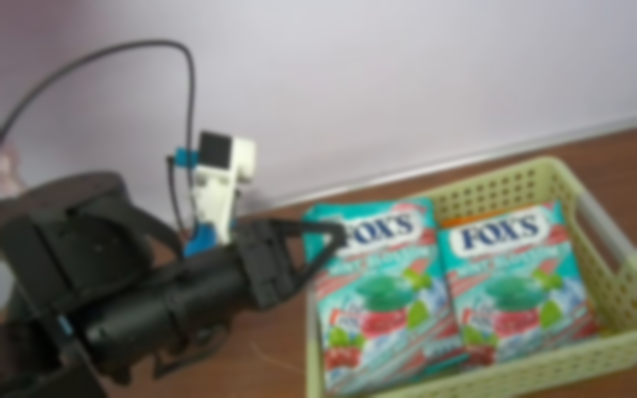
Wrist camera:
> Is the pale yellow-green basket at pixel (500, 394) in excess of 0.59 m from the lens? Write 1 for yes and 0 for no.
0
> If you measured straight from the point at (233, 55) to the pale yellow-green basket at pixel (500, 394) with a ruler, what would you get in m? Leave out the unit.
0.486
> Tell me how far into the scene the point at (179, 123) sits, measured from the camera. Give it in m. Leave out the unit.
0.587
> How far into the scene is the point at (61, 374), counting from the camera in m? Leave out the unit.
0.233
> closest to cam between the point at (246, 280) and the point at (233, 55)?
point at (246, 280)
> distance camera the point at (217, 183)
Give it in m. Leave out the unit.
0.324
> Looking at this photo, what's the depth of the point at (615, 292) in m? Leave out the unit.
0.294
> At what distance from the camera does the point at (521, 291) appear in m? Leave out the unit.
0.317
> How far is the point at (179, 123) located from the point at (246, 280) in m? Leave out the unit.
0.365
